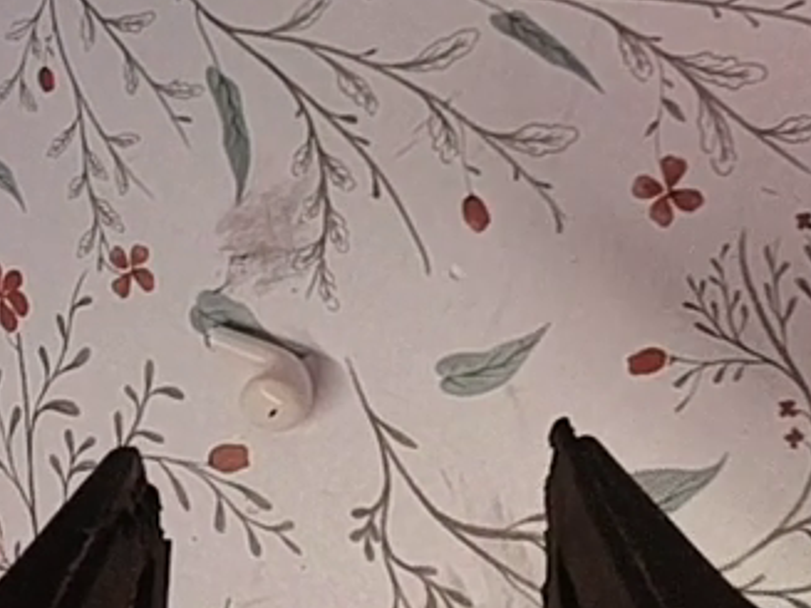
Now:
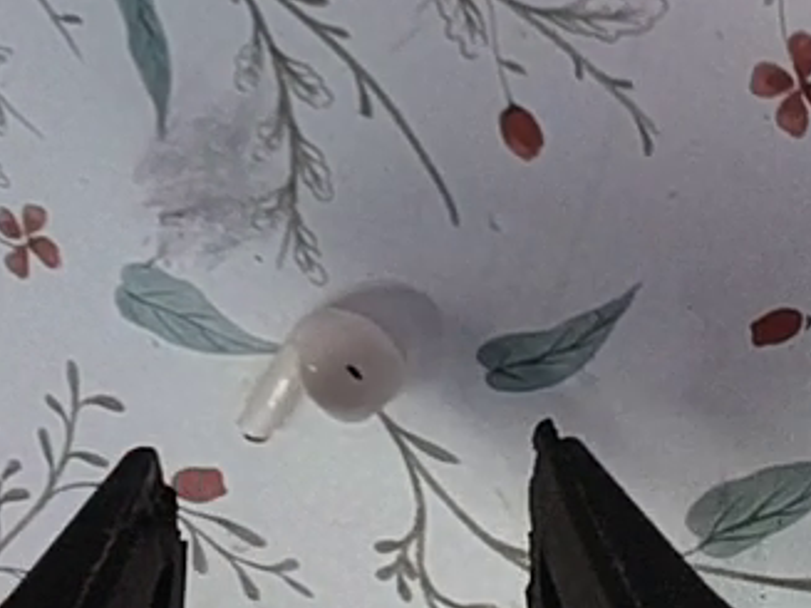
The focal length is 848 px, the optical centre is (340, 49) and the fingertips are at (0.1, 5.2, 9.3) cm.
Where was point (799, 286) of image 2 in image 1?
[664, 333]
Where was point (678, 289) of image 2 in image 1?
[576, 328]
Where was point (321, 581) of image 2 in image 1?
[308, 541]
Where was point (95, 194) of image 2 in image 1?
[186, 240]
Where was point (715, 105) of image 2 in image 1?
[607, 202]
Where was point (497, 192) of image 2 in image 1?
[457, 253]
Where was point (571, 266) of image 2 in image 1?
[503, 307]
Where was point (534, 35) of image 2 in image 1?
[489, 150]
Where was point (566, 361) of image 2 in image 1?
[496, 375]
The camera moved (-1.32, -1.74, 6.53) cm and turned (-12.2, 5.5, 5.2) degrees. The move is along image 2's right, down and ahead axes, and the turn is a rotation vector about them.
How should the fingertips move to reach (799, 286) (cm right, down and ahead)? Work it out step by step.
Same point in image 1: (664, 333)
Lens distortion: too large to triangulate
Estimated depth ~ 10.9 cm
Right of the camera ~ 6.8 cm
Down from the camera ~ 3.5 cm
From the fingertips = (right, down, depth) - fingertips = (6.8, 3.5, 10.9) - (0.1, 5.2, 9.3) = (6.7, -1.7, 1.6) cm
Between the fingers? no
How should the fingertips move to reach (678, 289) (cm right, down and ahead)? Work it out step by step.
Same point in image 1: (576, 328)
Lens distortion: large, but it mostly cancels out here
Corrected for the turn = (576, 328) rotated by (12.2, -5.5, -5.2) degrees = (497, 117)
Parallax in x = 497 - 678 = -181 px
Pixels from centre = 497 - 340 = 157 px
Depth = (focal length * move right - pixels from centre * move ahead) / parallax = (848 * (-1.32) - 157 * 6.53) / (-181) = (-1119.36 - 1025.21) / (-181) = -2144.57 / (-181) = 11.8 cm
Right of the camera ~ 5.2 cm
Down from the camera ~ 3.7 cm
From the fingertips = (right, down, depth) - fingertips = (5.2, 3.7, 11.8) - (0.1, 5.2, 9.3) = (5.1, -1.5, 2.5) cm
Between the fingers? no
